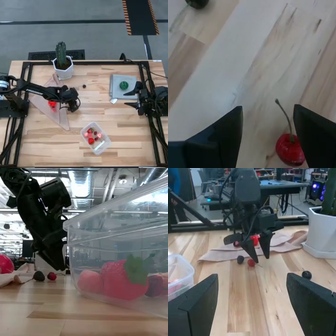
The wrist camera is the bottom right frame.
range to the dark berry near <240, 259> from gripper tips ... 38.0 centimetres
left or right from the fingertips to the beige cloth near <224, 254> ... Left
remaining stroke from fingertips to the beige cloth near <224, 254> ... 41.0 centimetres
